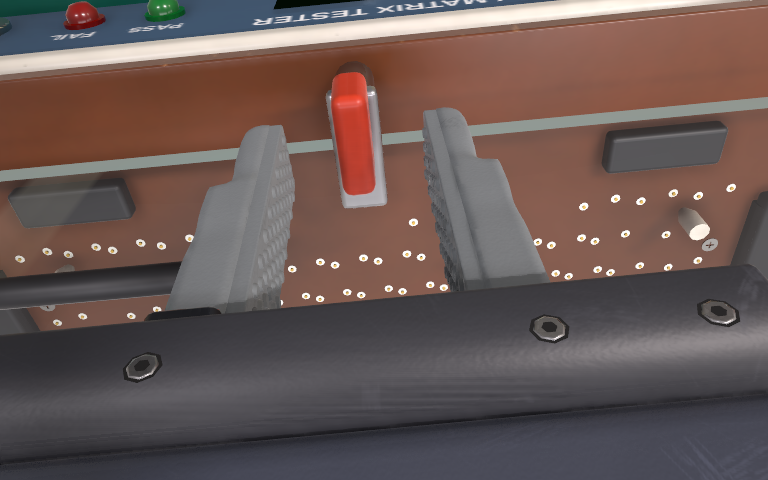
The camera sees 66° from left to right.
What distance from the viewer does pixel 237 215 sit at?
4.75 inches

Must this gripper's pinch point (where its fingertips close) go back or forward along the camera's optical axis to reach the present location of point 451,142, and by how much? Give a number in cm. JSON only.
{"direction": "back", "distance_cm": 2.3}

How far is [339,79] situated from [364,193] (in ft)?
0.11

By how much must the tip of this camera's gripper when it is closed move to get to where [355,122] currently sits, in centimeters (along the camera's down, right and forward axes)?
(-0.7, 0.0, -0.1)

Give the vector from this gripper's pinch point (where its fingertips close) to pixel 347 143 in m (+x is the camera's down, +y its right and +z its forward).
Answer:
(-0.002, -0.003, 0.003)

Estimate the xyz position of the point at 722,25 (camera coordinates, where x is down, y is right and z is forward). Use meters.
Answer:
(-0.074, 0.117, 0.202)

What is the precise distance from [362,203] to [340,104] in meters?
0.05

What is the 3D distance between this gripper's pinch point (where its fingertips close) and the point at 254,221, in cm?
5.1

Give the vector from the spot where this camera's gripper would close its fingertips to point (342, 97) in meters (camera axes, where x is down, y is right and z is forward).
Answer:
(-0.014, -0.004, -0.003)

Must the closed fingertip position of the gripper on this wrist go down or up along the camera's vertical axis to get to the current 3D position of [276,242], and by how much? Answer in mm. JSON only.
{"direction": "down", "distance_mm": 25}

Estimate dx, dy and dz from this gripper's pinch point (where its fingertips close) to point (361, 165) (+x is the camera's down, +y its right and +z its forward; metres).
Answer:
(0.003, 0.001, 0.007)

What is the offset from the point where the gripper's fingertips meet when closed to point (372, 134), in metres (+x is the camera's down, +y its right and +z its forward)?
(-0.009, 0.004, 0.025)

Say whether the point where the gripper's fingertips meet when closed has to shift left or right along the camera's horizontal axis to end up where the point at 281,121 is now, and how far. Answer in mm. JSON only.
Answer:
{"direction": "left", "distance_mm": 30}

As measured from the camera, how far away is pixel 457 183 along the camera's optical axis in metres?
0.12

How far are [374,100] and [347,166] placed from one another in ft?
0.08

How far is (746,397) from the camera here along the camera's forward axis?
2.48 inches

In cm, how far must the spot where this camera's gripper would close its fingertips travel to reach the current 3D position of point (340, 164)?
1.0

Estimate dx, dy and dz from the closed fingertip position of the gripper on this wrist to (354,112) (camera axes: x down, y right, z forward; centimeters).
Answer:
(-1.0, 0.0, -0.3)

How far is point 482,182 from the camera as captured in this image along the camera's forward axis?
12.3 cm

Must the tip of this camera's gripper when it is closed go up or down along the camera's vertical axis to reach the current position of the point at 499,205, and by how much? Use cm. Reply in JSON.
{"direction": "down", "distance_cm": 1.8}
